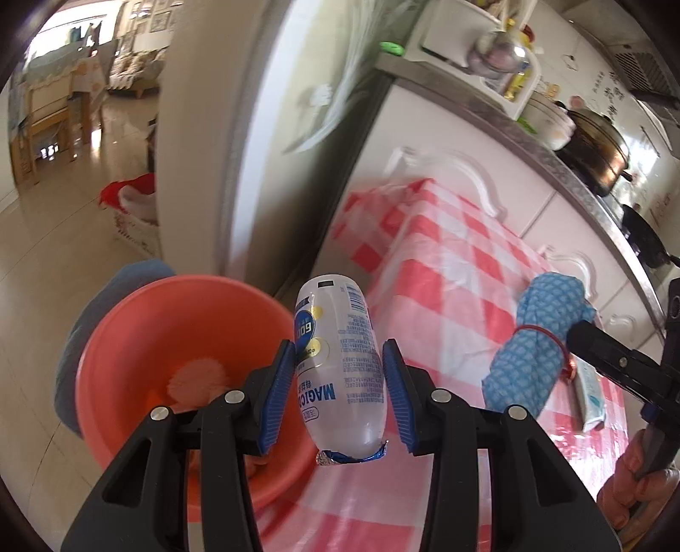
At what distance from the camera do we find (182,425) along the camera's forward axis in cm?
6.5

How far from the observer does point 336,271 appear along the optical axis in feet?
2.240

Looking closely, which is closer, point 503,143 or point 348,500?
point 348,500

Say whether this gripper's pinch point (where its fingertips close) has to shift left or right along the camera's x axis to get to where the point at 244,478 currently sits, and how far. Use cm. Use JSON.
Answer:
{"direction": "left", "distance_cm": 2.4}

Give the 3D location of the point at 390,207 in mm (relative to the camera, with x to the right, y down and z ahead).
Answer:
(100, -149, 515)

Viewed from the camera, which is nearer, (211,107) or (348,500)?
(348,500)

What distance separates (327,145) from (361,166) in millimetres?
104

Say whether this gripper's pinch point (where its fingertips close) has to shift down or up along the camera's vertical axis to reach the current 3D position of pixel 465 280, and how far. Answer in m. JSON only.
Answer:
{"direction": "up", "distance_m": 0.035}

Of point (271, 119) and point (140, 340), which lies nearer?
point (140, 340)

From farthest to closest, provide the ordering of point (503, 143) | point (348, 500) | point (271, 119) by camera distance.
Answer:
1. point (503, 143)
2. point (271, 119)
3. point (348, 500)

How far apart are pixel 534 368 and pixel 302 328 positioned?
0.115 metres

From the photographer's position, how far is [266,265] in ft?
2.043

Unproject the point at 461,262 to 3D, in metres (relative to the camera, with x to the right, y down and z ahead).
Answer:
(0.143, -0.022, 0.290)

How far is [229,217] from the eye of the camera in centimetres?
29.1

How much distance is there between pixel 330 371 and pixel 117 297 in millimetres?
250

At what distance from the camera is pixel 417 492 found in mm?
109

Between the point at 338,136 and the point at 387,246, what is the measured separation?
0.975 ft

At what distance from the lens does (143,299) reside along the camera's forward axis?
190 millimetres

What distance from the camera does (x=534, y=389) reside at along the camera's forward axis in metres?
0.089

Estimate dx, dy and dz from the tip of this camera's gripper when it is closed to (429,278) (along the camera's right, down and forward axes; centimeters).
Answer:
(8.4, -3.7, 11.3)

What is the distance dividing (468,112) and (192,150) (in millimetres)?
460

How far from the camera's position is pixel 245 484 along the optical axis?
0.046 m

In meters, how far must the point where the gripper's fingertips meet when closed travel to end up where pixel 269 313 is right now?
0.136

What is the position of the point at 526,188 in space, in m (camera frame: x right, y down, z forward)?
(0.383, -0.191, 0.418)

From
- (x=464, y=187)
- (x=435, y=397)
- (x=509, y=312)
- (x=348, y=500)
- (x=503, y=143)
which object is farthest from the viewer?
(x=464, y=187)

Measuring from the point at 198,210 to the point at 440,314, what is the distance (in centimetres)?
33.5

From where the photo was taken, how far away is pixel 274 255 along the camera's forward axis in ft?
2.097
